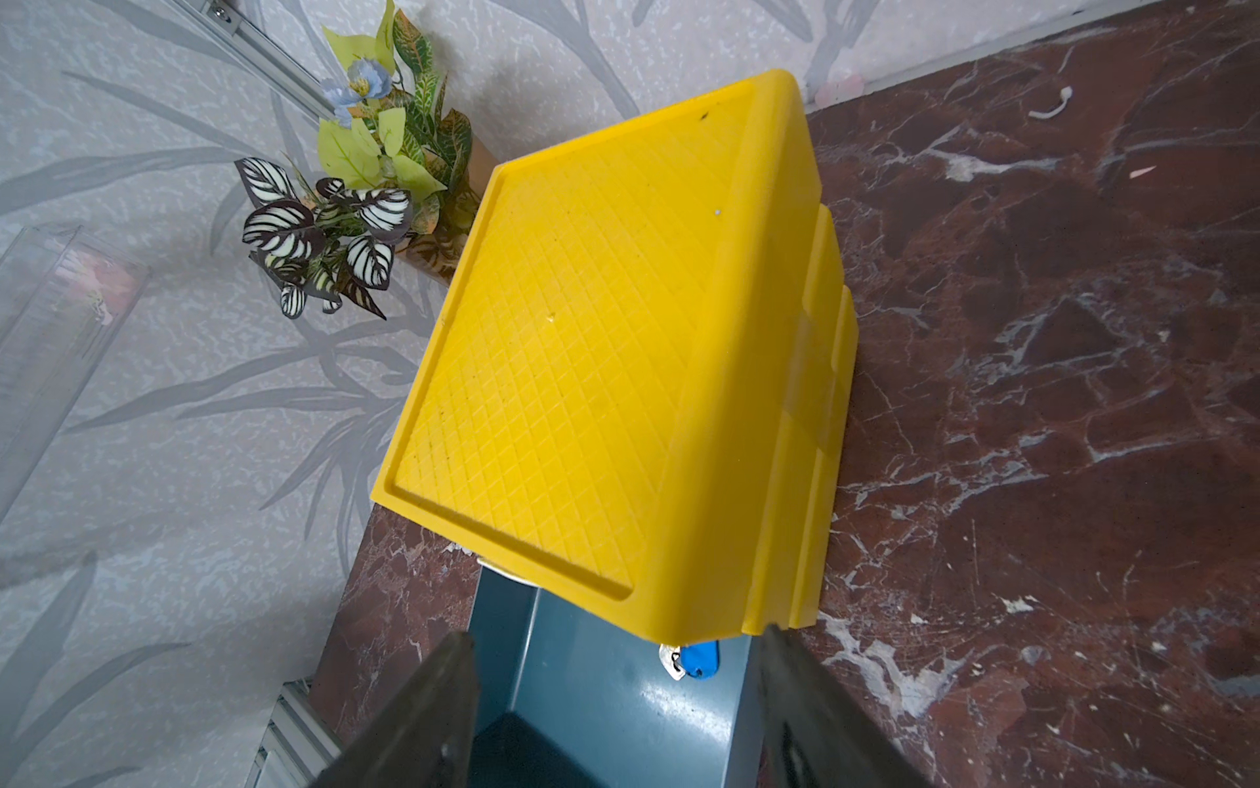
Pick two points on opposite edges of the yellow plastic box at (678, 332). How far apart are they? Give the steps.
Real size ≈ 19.9 cm
Edges: (575, 604), (777, 71)
Size in the image = √((777 − 575)² + (604 − 71)²) = 570 px
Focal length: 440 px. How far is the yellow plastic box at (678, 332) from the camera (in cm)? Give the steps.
Distance from the camera = focal length × real size / size in the image = 440 × 19.9 / 570 = 15.4 cm
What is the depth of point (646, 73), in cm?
48.9
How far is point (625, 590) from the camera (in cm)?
14.2
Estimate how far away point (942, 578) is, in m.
0.271
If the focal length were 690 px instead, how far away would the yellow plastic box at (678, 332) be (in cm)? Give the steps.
Distance from the camera = focal length × real size / size in the image = 690 × 19.9 / 570 = 24.1 cm
